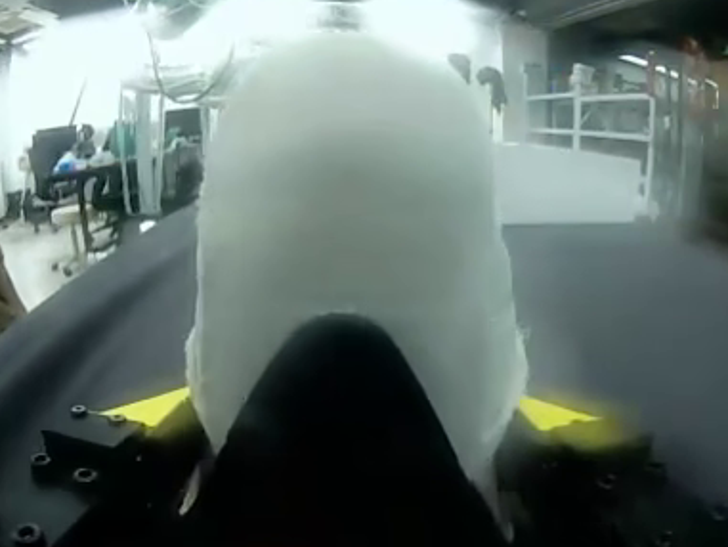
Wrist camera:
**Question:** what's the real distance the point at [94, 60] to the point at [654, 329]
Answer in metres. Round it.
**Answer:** Best guess: 5.4 m.

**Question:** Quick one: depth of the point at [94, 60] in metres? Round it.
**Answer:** Close to 3.5 m.

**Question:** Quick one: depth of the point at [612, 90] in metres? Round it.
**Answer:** I'd estimate 3.4 m.

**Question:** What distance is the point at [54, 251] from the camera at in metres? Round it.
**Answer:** Close to 2.8 m.

